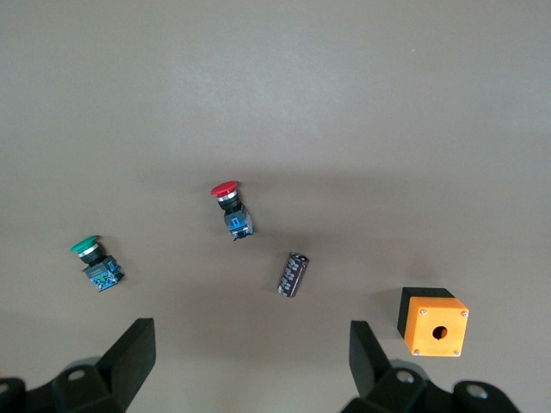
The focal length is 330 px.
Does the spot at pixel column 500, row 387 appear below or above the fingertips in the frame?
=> Below
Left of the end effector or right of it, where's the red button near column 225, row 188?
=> Left
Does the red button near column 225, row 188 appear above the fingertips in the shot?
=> Yes
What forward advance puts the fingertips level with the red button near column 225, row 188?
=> Approximately 301 millimetres
